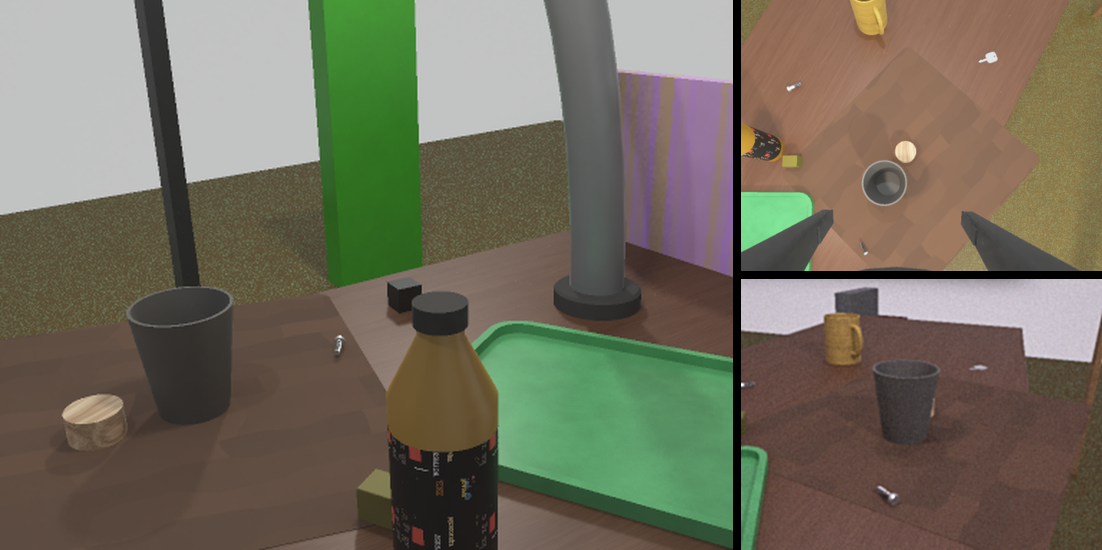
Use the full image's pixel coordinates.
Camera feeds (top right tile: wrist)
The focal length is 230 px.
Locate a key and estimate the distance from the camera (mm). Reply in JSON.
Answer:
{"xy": [990, 57], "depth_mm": 597}

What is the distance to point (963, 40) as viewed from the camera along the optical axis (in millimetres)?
607

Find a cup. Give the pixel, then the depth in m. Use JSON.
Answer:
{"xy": [884, 183], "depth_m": 0.508}

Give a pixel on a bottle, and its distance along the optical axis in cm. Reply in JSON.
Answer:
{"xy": [743, 140], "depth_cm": 38.3}

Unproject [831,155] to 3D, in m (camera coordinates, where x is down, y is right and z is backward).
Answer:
(0.048, -0.219, -0.518)

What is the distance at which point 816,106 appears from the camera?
54.3 cm

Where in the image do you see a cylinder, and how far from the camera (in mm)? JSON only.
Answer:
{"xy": [905, 151], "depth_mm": 507}

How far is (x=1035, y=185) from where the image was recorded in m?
1.44

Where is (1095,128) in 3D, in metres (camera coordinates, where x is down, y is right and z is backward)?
(-0.032, 1.065, -1.548)

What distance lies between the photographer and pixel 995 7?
63.3 centimetres

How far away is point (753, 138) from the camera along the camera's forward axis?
0.41m

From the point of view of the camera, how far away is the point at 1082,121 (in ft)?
5.10

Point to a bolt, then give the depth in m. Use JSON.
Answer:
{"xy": [863, 248], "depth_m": 0.468}

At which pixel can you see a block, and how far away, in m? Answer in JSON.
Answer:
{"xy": [792, 160], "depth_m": 0.483}

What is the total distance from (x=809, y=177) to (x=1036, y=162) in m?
0.53

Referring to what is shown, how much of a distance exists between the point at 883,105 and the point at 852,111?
0.258 ft

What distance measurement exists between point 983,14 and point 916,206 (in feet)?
1.66

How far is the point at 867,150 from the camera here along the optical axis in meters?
0.53

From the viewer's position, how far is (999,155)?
1.789ft

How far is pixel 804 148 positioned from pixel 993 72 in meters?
0.50
